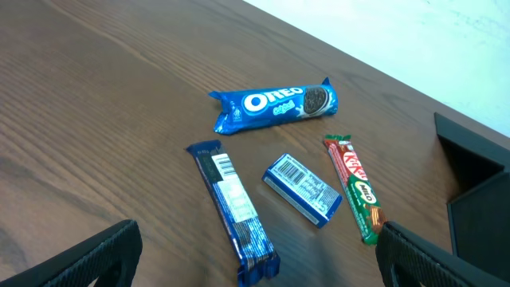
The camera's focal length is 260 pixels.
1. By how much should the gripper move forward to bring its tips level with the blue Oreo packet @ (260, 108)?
21.6 centimetres
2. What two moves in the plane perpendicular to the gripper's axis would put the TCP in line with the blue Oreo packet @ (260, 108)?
0.4 centimetres to the right / 2.2 centimetres down
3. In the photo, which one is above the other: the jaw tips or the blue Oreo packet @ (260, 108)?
the blue Oreo packet @ (260, 108)
